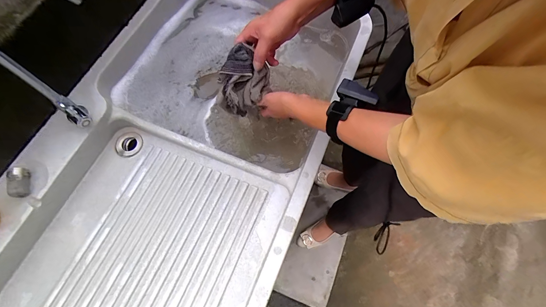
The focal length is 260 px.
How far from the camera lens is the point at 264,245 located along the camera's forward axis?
501 mm

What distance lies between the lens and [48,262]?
1.695 feet

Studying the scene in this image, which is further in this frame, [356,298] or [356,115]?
[356,298]

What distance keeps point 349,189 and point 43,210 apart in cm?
108.8

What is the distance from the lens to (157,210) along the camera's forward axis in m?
0.544

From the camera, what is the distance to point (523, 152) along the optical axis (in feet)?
0.681

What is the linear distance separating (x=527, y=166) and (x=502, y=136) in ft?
0.098

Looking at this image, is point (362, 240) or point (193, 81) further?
point (362, 240)

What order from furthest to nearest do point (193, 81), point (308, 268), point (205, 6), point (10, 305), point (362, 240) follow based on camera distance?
point (362, 240) → point (308, 268) → point (205, 6) → point (193, 81) → point (10, 305)

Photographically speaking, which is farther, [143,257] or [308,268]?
[308,268]

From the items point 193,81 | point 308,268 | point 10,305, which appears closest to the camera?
point 10,305

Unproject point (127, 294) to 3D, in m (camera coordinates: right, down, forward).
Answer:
(-0.266, 0.259, 0.480)

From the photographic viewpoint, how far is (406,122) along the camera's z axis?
1.049 feet

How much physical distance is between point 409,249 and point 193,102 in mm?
1187

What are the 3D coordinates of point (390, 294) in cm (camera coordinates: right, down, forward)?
(53.1, 63.8, 118.5)

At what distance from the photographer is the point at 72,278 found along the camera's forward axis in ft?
1.645

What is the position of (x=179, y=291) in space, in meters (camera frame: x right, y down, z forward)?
(-0.170, 0.251, 0.478)

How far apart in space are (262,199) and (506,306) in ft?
4.464

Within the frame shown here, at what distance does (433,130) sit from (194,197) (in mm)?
445

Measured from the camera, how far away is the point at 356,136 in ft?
1.259

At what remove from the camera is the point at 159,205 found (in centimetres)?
54.6

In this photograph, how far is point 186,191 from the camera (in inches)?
21.85

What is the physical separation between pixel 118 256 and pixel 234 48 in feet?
1.486
